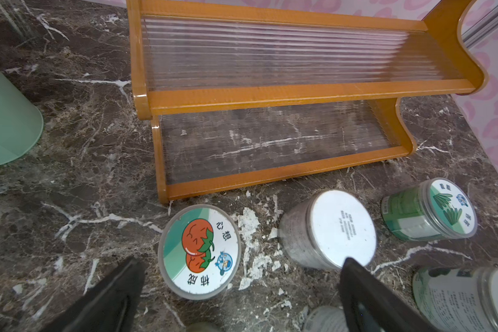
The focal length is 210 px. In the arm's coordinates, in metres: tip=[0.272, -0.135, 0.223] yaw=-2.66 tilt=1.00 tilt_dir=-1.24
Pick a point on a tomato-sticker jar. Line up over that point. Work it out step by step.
Tomato-sticker jar: pixel (199, 251)
Going straight down, the gripper lands at: (211, 271)
Offset right in the image ≈ -0.013 m
Offset up in the image ≈ 0.017 m
Image right, in the arm's axes = (cos(yaw), sin(yaw)) = (cos(-2.66), sin(-2.66)) = (-0.886, -0.463)
Image up, in the arm's axes = (-sin(yaw), cos(yaw)) = (0.463, -0.886)
Move = offset right × image right + offset up × image up = -0.013 × (-0.886, -0.463) + 0.017 × (0.463, -0.886) = (0.019, -0.009) m
Goal = tip + move = (0.272, -0.135) + (0.019, -0.009) = (0.291, -0.144) m
Distance to move = √(0.019² + (-0.009)²) = 0.021 m
Lined up already (within 0.02 m)? 0.021 ≥ 0.02, so no
